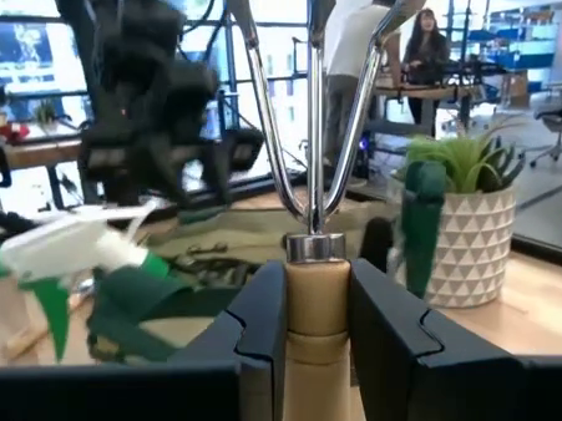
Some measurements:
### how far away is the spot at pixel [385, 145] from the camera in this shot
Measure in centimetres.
371.2 centimetres

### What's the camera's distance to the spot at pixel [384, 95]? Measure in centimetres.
327.2 centimetres

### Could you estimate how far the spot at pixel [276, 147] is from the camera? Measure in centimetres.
10.3 centimetres

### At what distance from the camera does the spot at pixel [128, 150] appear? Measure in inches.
14.4 inches

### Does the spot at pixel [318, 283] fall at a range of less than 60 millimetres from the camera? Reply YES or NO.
NO

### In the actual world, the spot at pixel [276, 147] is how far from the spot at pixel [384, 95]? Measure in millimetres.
3403 millimetres

